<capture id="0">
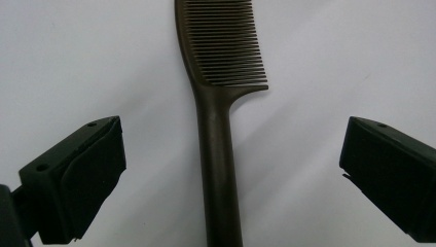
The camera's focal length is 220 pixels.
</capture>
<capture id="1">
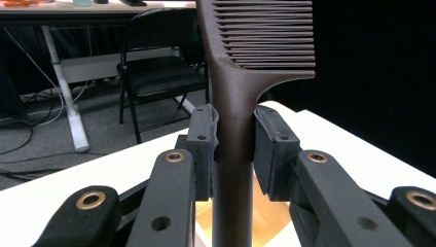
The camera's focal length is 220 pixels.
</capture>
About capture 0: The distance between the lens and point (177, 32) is 14.5 centimetres.
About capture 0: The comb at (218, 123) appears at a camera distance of 12.7 centimetres.
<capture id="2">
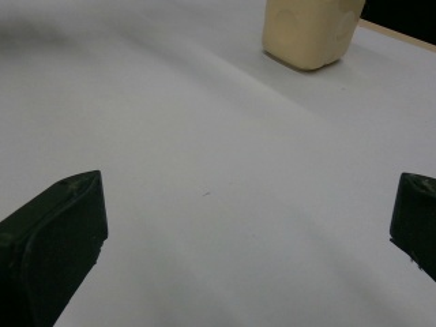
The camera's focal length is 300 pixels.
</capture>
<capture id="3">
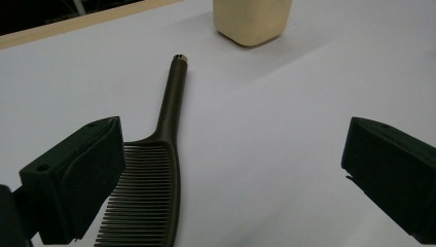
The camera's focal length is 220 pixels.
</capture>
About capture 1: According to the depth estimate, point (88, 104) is 165.8 centimetres from the camera.
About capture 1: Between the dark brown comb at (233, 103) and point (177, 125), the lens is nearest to the dark brown comb at (233, 103).
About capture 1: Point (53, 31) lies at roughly 151.6 centimetres from the camera.
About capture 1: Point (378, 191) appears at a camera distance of 34.7 centimetres.
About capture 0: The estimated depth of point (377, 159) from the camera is 7.4 centimetres.
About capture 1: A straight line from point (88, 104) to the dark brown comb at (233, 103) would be 184.6 centimetres long.
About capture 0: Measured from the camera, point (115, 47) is 14.5 centimetres away.
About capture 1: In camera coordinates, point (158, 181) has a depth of 6.2 centimetres.
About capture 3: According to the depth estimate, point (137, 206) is 15.2 centimetres from the camera.
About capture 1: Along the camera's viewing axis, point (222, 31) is 10.3 centimetres out.
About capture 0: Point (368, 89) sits 14.3 centimetres from the camera.
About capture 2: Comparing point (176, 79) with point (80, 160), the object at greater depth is point (176, 79).
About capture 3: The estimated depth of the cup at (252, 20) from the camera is 26.1 centimetres.
